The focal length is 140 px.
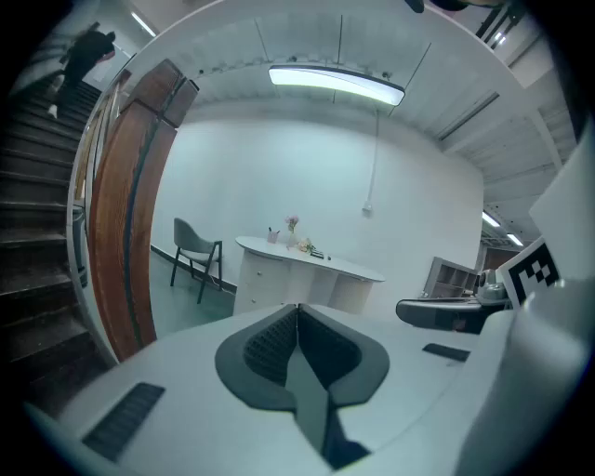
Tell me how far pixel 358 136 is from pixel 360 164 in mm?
376

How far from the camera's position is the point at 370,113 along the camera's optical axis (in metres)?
1.33

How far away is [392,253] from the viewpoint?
53.36 inches

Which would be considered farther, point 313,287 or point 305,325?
point 313,287

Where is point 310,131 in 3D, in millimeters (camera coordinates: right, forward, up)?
(174, 1436, 1232)

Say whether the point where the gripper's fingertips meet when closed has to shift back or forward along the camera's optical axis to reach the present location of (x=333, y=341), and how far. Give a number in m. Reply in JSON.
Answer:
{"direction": "back", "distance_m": 0.042}

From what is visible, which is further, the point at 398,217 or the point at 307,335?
the point at 398,217

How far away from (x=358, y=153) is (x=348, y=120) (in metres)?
0.49

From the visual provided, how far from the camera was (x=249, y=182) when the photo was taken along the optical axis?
1.54 meters

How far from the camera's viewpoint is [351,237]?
1.41 m

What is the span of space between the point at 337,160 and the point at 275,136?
809 mm

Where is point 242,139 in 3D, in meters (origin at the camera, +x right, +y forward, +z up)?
(-0.700, 1.548, 1.239)

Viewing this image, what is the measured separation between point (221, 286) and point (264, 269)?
3.297 ft

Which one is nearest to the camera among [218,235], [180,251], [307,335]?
[307,335]

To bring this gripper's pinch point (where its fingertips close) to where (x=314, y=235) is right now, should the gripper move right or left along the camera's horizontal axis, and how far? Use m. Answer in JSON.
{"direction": "right", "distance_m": 0.184}

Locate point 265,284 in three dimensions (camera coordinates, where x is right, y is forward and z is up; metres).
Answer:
(-0.223, 0.969, -0.359)

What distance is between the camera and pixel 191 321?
950 millimetres

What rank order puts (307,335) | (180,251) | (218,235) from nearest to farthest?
1. (307,335)
2. (180,251)
3. (218,235)

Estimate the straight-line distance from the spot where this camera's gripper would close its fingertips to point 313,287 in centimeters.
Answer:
144.6

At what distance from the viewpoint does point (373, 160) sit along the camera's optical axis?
4.444 ft

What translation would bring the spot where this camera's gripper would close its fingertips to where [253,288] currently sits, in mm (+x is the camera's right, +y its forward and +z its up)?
(-321, 853, -336)

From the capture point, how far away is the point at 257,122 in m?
1.52

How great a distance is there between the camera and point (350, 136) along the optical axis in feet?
4.53

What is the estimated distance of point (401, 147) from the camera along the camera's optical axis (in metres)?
1.30

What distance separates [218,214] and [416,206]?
7.770 feet

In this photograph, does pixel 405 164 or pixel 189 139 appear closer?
pixel 405 164

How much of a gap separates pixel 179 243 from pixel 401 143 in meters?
2.66
